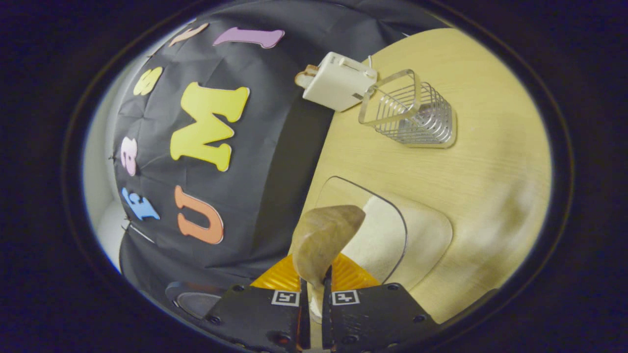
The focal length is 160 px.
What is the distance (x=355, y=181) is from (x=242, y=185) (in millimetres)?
440

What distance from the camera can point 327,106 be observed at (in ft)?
1.626

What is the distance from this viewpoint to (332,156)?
1.701 ft

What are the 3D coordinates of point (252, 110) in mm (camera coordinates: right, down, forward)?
(-226, -285, 480)

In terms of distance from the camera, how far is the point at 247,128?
50.6 centimetres

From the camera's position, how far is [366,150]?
1.144 ft

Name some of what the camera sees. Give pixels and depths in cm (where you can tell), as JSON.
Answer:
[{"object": "clear rice container", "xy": [387, 240]}, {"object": "wire chopstick holder", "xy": [409, 110]}, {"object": "wooden spoon", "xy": [326, 235], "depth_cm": 8.1}, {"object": "wooden table", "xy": [490, 162]}, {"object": "white toaster", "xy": [336, 81], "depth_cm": 32.6}]

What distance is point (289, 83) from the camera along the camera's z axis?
470mm

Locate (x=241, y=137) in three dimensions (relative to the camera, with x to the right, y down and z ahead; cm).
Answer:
(-27.3, -17.8, 51.4)

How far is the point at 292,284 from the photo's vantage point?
0.075 metres

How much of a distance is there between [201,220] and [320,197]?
58.8 centimetres

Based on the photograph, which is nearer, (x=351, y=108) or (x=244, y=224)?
(x=351, y=108)

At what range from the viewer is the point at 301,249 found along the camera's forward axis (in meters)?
0.078

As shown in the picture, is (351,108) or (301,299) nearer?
(301,299)

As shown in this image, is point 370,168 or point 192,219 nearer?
point 370,168

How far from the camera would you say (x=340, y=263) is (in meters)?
0.103

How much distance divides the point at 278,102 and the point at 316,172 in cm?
34.1

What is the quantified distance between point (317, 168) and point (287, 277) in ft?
1.817
